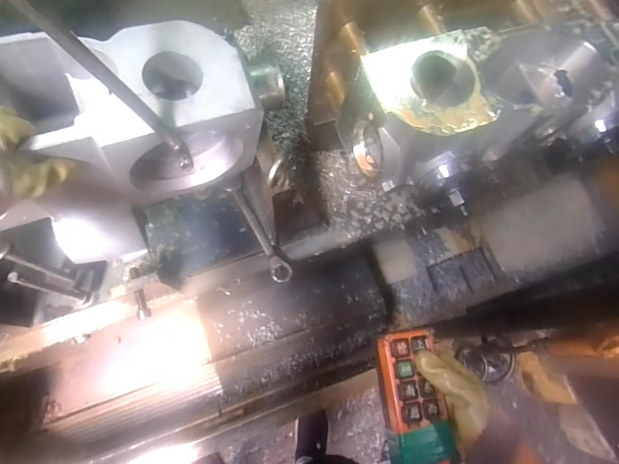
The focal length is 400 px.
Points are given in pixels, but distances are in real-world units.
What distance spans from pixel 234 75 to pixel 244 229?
0.394m

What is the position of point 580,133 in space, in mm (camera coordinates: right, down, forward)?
(406, -147, 614)

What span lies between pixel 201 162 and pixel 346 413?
1085 mm

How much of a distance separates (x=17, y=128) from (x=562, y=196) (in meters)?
1.589

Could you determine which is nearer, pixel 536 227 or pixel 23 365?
pixel 23 365

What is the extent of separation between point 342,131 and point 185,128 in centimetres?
25.2

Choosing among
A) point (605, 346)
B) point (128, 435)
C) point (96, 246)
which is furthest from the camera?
point (128, 435)

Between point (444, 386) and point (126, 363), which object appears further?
point (126, 363)

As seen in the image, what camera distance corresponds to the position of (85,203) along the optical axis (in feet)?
1.753

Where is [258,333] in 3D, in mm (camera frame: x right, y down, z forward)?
(-137, 269, 1041)

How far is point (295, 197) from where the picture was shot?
0.644 metres

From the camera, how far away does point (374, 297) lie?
1.156m

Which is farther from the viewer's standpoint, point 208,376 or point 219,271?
point 208,376

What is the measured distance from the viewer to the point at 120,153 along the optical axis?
438mm

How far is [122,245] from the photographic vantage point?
2.000 ft

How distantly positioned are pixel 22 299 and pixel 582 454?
195.7 centimetres

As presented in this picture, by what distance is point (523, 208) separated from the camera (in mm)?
1466

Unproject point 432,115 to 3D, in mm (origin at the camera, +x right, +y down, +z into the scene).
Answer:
(147, -139, 485)

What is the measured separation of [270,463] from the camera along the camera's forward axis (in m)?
1.279

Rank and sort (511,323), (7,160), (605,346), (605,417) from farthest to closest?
(605,417) → (511,323) → (605,346) → (7,160)

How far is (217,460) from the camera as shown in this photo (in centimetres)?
123.9

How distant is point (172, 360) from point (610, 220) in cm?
148.2

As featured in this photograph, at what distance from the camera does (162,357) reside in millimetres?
1012
